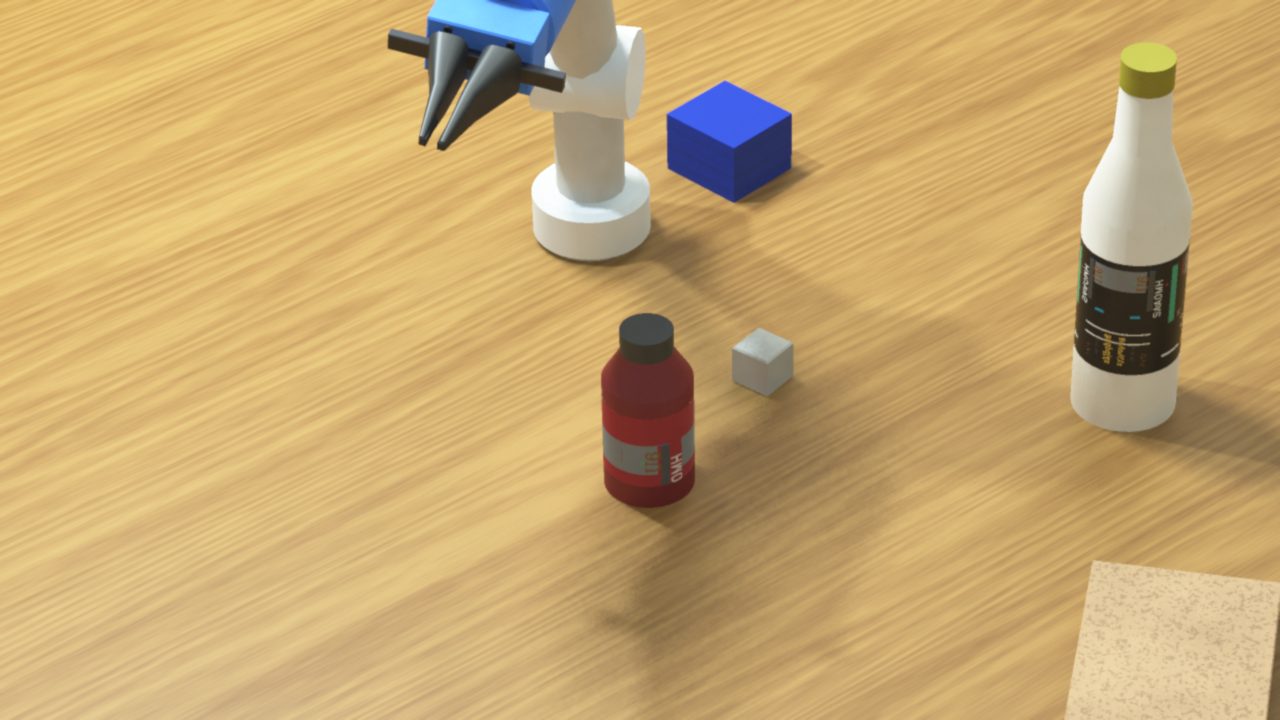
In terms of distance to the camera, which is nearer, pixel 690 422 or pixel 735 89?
pixel 690 422

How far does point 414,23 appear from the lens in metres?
2.475

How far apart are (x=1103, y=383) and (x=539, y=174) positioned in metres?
0.422

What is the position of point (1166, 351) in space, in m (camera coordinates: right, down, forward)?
(0.295, -0.005, 2.078)

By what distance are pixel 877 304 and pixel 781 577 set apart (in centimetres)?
26.0

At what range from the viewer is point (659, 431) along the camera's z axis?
2025 mm

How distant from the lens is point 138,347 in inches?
86.06

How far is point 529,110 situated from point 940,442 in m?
0.428

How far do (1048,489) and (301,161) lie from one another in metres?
0.559

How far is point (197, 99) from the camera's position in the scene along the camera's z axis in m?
2.404

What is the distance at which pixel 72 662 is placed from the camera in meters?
1.960

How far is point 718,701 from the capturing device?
1.926 meters

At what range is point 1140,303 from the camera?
2.050 metres

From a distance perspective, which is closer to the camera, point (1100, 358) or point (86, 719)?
point (86, 719)

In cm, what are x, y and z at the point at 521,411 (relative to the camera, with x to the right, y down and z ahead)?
(-6.8, 3.0, 212.9)

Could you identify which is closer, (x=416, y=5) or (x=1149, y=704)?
(x=1149, y=704)

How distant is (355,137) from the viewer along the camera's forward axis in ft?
7.756
